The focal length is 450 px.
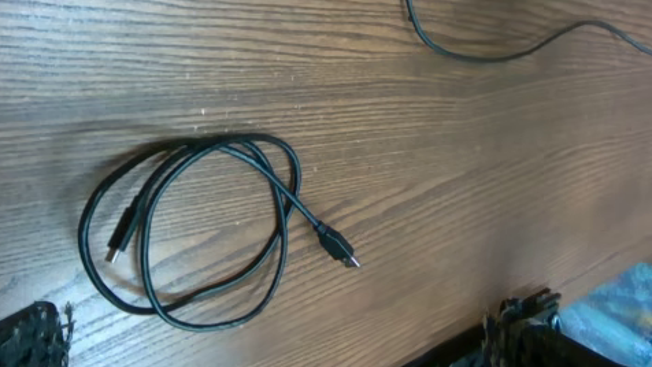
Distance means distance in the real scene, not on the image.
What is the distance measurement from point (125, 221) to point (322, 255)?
16.1cm

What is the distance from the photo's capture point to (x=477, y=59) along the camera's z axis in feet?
1.310

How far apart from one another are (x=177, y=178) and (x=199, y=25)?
89 mm

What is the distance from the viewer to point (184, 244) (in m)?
0.274

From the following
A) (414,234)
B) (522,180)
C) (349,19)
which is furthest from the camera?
(522,180)

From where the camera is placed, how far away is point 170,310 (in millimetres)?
281

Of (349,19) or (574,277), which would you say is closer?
(349,19)

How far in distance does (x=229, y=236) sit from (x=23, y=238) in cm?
12.0

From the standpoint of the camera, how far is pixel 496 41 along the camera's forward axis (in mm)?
408

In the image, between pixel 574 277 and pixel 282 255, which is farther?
pixel 574 277

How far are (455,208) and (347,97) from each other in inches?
7.44

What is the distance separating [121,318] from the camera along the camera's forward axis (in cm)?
26.2

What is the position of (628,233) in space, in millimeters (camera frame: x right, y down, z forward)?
(493, 82, 779)

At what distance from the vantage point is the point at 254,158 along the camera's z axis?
281 millimetres

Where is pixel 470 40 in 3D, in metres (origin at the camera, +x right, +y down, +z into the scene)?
(0.121, -0.121, 0.385)

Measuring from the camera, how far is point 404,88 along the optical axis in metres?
0.354

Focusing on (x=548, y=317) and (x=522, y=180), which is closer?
(x=522, y=180)

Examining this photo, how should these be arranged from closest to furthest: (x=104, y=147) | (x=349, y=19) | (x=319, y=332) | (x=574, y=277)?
(x=104, y=147)
(x=349, y=19)
(x=319, y=332)
(x=574, y=277)

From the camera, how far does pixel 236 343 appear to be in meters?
0.326

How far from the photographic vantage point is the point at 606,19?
1.702 ft

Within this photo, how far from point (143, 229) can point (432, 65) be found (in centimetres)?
25.5

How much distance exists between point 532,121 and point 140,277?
1.362 feet

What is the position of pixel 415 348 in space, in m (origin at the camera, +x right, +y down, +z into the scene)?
(0.093, 0.173, 0.483)
